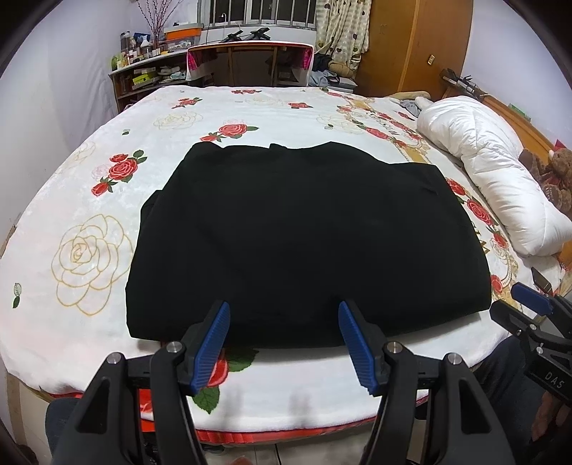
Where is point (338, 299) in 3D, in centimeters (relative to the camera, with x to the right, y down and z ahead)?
(5.3, 5.1, 20.0)

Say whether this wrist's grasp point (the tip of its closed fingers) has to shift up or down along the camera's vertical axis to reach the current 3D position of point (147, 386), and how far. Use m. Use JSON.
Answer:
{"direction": "down", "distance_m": 0.019}

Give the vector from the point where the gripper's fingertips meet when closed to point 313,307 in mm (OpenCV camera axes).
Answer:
(29, 22, 66)

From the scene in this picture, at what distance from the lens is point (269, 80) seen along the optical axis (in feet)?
4.737

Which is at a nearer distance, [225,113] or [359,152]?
[359,152]

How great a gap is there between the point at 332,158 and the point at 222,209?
18.4cm

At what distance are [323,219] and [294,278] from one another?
0.077 metres

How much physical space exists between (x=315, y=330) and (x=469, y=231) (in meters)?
0.316

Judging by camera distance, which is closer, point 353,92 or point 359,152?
point 359,152

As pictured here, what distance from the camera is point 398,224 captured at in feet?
0.808

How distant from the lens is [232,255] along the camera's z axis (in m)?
0.212

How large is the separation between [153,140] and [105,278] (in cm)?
45.0

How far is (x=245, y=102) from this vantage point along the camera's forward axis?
2.550 ft

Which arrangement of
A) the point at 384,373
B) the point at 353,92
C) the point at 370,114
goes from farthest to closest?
the point at 353,92, the point at 370,114, the point at 384,373

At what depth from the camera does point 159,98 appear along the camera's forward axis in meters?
0.766

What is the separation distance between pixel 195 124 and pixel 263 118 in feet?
0.754

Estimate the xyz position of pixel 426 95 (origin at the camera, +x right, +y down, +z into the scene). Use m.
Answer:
(1.010, -1.054, 1.014)

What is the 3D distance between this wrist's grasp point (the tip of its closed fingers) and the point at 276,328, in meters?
0.076

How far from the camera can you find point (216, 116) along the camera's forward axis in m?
0.649

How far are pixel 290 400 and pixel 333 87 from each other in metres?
1.883

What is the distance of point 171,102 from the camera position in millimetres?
759

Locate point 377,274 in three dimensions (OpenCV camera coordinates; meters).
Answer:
(0.099, 0.030, 0.213)

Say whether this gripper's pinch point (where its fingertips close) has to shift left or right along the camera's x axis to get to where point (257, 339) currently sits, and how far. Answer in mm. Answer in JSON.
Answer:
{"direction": "left", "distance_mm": 24}

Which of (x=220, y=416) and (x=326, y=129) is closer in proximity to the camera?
(x=220, y=416)

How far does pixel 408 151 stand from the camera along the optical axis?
25.10 inches

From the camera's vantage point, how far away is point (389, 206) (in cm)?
25.9

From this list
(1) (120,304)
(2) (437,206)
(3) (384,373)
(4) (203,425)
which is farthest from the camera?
(2) (437,206)
